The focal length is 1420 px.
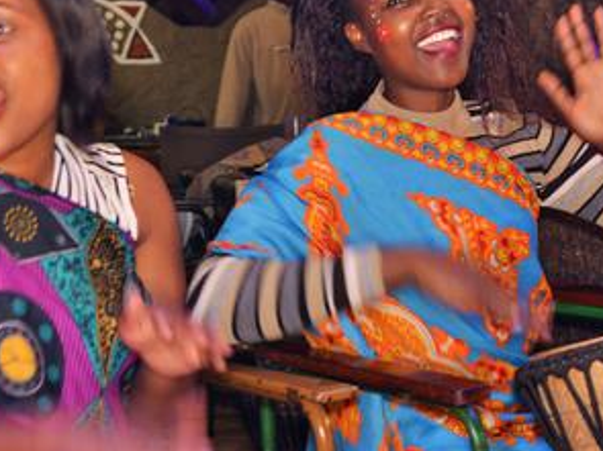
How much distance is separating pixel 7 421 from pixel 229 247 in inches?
20.7

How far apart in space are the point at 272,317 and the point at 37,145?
459 millimetres

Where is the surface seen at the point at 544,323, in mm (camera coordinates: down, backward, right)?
(191, -2722, 471)

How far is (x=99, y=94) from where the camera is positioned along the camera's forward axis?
2331 millimetres

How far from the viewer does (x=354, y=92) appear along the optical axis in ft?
9.23

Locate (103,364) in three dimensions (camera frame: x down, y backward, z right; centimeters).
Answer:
(22, -228, -31)

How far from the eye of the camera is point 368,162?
8.52 ft

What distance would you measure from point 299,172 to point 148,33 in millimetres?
12829

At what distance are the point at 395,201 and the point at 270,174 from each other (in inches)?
9.2

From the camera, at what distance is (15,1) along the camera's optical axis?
7.13 ft

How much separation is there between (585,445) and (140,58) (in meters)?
13.2

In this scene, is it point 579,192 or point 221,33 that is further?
point 221,33

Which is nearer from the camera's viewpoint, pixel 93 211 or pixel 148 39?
pixel 93 211

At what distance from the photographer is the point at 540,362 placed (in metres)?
2.26

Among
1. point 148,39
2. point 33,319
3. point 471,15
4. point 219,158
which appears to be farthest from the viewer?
point 148,39

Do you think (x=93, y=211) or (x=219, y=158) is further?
(x=219, y=158)

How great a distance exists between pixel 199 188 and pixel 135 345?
12.9 ft

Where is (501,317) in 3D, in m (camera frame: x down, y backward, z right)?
(0.16, -2.41, 0.34)

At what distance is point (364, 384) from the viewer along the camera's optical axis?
2271 mm

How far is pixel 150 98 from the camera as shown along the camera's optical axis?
15.3 m

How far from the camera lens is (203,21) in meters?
15.1

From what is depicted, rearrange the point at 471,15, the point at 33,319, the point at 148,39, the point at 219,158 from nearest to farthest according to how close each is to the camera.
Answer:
the point at 33,319 → the point at 471,15 → the point at 219,158 → the point at 148,39

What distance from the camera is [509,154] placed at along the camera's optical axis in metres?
2.79
